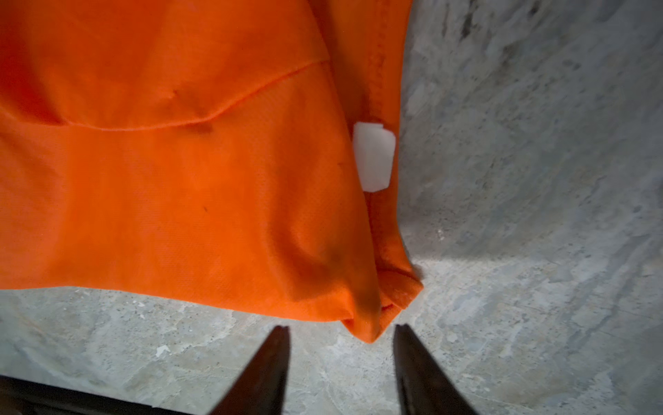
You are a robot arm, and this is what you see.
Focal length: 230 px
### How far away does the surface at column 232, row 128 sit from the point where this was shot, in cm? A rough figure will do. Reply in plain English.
The camera is separated from the surface at column 232, row 128 by 9 cm.

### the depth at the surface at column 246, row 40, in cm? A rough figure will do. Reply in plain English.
The range from the camera to the surface at column 246, row 40 is 8 cm.

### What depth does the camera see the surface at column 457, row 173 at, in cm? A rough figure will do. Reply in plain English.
Seen from the camera, the surface at column 457, row 173 lies at a depth of 10 cm.

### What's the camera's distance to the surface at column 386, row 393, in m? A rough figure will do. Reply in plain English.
Along the camera's viewing axis, the surface at column 386, row 393 is 0.16 m out.

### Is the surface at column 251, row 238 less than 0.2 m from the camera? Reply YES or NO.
YES.

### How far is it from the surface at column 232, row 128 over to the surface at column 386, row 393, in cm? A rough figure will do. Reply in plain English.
The surface at column 232, row 128 and the surface at column 386, row 393 sit about 18 cm from each other.

